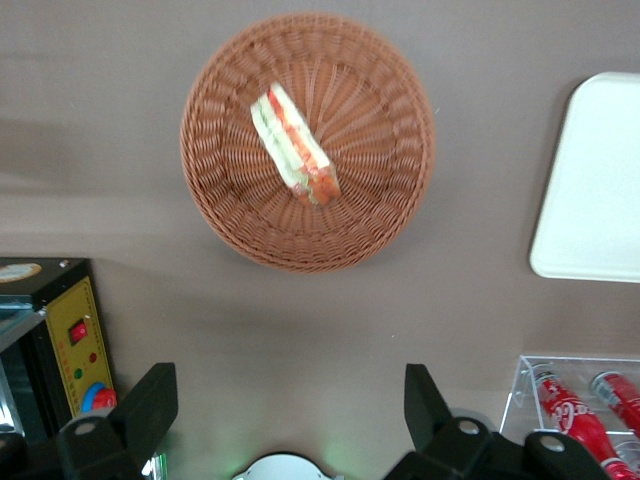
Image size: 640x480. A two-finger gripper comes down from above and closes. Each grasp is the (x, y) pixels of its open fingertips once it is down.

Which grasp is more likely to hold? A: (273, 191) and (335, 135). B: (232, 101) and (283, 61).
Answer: A

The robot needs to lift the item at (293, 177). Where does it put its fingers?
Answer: [[277, 175], [319, 138]]

